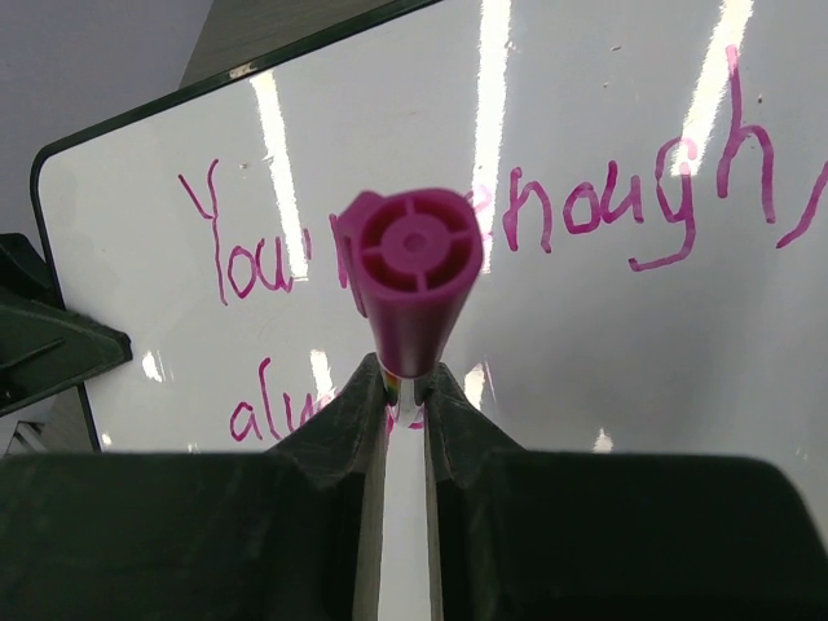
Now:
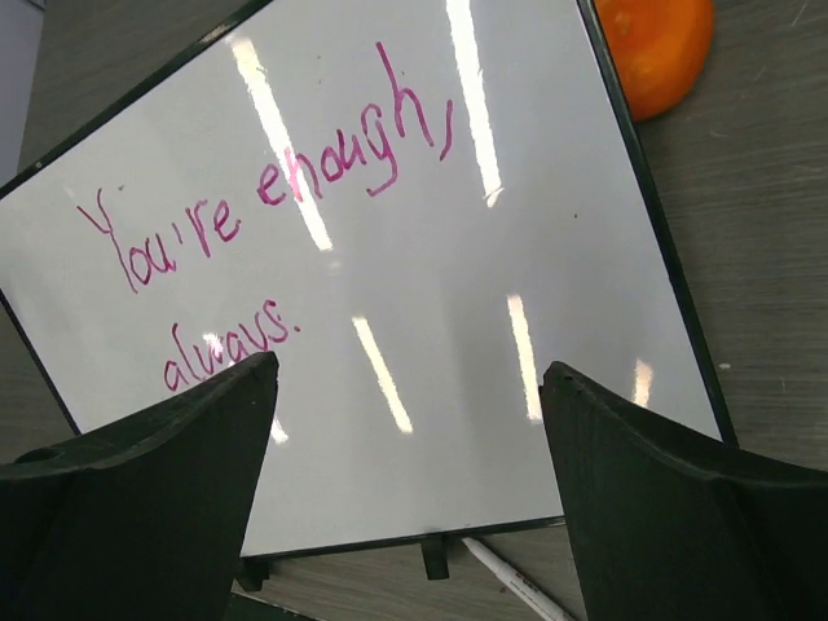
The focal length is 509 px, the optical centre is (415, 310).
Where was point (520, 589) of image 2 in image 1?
out of view
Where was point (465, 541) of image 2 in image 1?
out of view
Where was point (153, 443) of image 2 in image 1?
on the gripper
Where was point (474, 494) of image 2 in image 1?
out of view
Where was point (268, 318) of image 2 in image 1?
hidden
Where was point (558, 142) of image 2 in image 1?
out of view
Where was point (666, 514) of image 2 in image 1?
on the gripper
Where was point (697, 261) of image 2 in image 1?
out of view
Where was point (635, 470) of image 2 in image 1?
on the gripper
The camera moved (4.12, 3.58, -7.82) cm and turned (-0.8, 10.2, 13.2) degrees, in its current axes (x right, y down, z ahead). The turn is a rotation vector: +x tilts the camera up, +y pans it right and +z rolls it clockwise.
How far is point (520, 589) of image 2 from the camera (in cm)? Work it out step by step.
Match in image 1: out of view, so can't triangulate
Depth by eye ≈ 29.2 cm
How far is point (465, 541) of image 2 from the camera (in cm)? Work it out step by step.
Match in image 1: out of view, so can't triangulate
Depth by eye ≈ 31.2 cm
